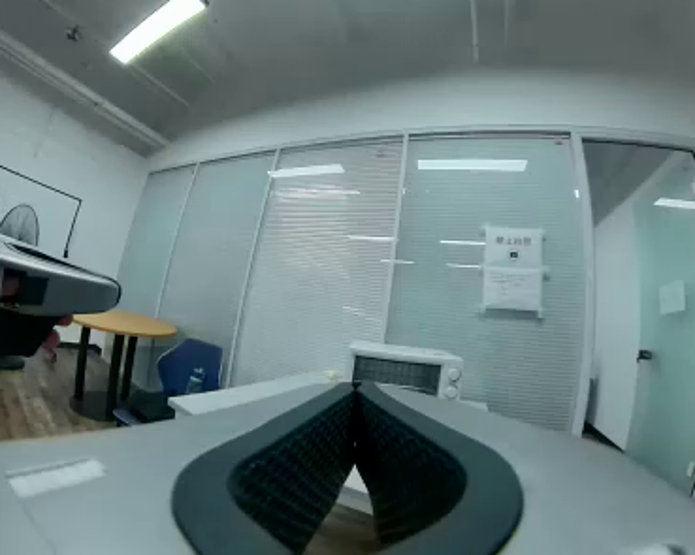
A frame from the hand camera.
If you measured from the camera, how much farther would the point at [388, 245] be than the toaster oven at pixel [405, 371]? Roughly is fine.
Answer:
0.7 meters.
